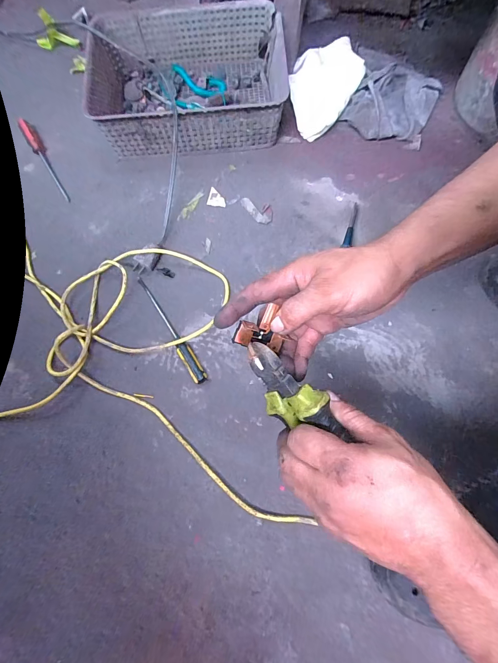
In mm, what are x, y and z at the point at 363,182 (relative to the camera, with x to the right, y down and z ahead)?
(210, -273, 578)

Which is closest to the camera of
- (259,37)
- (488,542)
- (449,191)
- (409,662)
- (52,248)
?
(488,542)

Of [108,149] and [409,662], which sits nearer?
[409,662]

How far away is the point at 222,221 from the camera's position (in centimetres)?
56.6

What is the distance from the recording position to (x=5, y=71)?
29.19 inches

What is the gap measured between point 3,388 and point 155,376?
23.3cm

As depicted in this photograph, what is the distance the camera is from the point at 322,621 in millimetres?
381

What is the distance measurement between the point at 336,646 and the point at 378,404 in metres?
0.29

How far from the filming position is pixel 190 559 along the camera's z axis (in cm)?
41.1

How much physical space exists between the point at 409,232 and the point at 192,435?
367 mm

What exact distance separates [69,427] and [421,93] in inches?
34.36

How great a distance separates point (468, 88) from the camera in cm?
57.3

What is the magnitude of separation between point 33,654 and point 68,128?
0.85 metres

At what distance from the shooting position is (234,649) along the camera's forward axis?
382mm

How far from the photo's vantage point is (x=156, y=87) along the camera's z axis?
63.6 cm

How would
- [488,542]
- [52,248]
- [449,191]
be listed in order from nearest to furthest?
[488,542] → [449,191] → [52,248]

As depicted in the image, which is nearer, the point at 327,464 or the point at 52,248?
the point at 327,464

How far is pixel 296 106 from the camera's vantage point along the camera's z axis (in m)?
0.68

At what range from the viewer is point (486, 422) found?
1.473ft

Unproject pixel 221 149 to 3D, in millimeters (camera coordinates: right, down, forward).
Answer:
(-52, -346, 602)

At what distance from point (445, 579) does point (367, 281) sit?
0.19 metres

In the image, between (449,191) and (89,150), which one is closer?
(449,191)

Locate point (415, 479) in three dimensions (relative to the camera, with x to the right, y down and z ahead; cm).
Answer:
(10.5, 9.3, 20.0)
